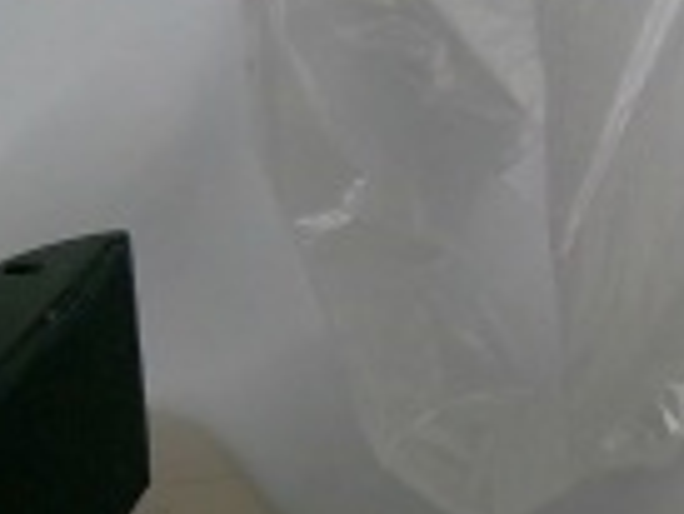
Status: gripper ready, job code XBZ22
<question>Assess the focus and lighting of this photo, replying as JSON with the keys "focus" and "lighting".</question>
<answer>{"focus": "blurry", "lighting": "dim"}</answer>
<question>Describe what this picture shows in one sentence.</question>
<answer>A clear, crinkled plastic bag is seen up close against a pale grey-white background, with a dark angular part at the lower left and a beige rounded shape beside it.</answer>
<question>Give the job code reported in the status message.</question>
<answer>XBZ22</answer>
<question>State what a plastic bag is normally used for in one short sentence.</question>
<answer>It is used to hold, carry or protect items.</answer>
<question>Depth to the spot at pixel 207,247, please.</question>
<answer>~21.8 centimeters</answer>
